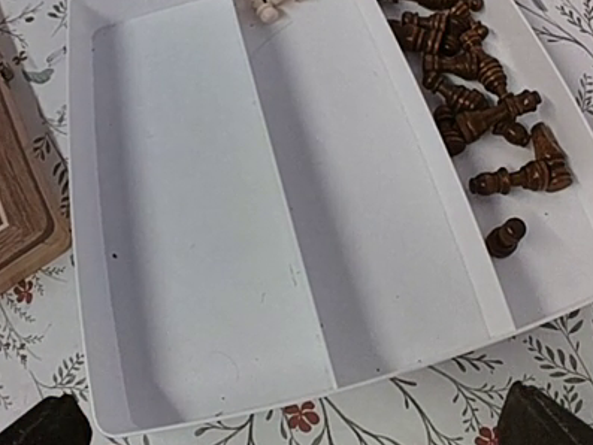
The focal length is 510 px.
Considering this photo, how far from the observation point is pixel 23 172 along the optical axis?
25.3 centimetres

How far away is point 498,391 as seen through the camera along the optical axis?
0.738ft

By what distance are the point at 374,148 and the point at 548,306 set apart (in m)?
0.125

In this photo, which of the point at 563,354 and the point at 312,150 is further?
the point at 312,150

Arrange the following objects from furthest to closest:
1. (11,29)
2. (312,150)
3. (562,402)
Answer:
(11,29), (312,150), (562,402)

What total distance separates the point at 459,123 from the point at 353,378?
13.9 centimetres

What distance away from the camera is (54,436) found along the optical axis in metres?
0.089

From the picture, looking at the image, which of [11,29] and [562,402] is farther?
[11,29]

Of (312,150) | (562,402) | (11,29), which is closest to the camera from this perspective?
(562,402)

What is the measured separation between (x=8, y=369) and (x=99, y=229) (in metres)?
0.095

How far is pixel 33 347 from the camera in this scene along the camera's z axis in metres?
0.244

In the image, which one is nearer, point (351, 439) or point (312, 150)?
point (351, 439)

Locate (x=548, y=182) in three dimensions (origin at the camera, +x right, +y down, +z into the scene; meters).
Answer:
(0.133, -0.018, 0.245)

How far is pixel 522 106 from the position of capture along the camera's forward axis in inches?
9.71

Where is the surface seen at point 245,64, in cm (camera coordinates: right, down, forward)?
(-3.0, -9.4, 29.3)

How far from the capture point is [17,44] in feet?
1.046

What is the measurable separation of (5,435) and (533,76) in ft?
0.963

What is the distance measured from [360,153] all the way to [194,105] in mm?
100

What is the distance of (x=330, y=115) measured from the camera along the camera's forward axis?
0.279 m

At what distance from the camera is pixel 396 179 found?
0.865 feet

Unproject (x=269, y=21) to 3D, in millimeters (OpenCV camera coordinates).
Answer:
(-17, -127, 306)

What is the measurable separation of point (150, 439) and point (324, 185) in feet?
0.513

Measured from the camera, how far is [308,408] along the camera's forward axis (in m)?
0.229
